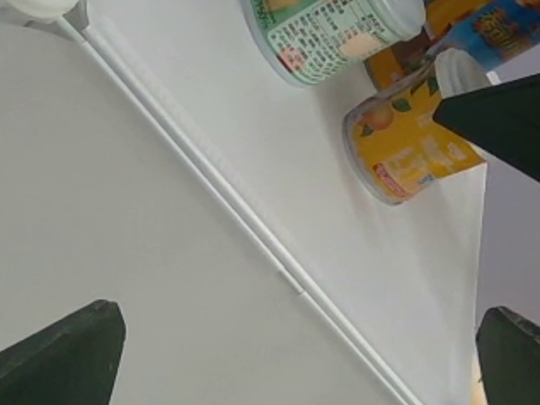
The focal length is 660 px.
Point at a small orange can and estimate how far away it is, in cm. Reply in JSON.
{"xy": [401, 152], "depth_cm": 36.1}
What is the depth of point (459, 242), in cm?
44.2
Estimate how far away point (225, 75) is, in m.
0.29
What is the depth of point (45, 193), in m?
0.28
